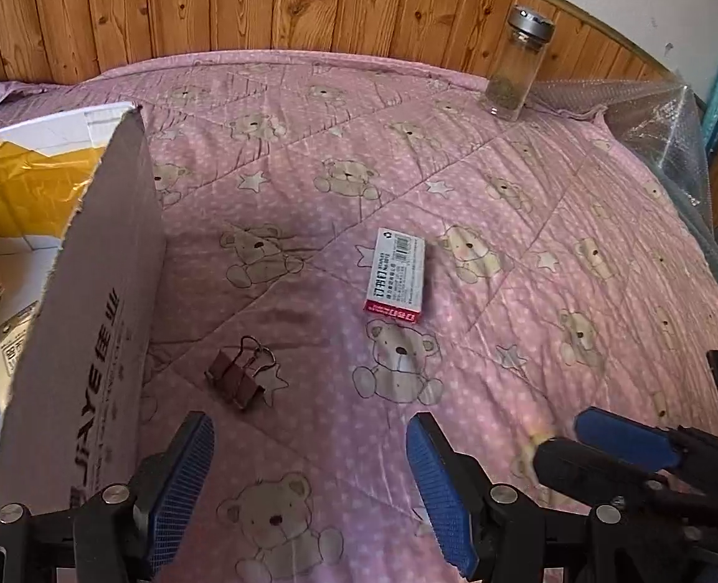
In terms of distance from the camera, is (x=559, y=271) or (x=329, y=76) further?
(x=329, y=76)

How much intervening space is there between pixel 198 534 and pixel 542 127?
0.692 m

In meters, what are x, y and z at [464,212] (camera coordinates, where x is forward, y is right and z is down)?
(0.349, 0.101, -0.075)

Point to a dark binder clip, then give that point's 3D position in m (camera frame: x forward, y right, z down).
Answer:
(238, 377), at (0.204, -0.067, 0.048)

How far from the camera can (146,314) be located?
205 mm

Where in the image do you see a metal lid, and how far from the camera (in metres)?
(532, 24), 0.408 metres

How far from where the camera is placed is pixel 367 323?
255 millimetres

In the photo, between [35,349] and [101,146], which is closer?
[35,349]

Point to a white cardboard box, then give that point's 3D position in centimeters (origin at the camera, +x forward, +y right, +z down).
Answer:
[92,333], at (12.5, -10.5, 1.5)

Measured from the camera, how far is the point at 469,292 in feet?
0.955

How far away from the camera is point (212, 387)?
0.679ft

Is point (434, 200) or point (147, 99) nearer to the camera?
point (434, 200)

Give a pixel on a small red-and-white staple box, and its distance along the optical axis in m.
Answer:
[397, 277], 0.263 m

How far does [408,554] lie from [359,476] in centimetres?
5.4

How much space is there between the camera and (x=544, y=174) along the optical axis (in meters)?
0.444

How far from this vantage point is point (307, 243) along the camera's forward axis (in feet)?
0.944

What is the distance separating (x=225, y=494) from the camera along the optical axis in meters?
0.172

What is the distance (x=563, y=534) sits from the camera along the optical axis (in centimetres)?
6.4

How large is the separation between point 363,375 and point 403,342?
0.123ft

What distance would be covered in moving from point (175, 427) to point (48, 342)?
0.376 feet

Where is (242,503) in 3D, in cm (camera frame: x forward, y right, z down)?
(17.2, -5.9, 11.1)
